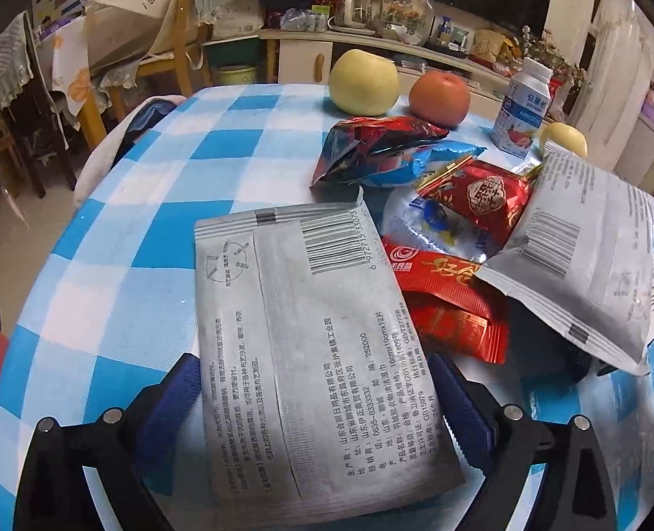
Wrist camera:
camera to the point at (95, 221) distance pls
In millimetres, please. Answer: 153
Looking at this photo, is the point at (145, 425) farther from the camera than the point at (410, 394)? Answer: No
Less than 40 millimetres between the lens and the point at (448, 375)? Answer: No
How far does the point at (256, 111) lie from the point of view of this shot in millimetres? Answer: 271
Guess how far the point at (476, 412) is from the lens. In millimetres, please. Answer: 66
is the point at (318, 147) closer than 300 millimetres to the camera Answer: Yes
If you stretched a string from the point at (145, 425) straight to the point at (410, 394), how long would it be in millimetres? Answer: 88
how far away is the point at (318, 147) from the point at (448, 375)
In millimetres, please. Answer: 202
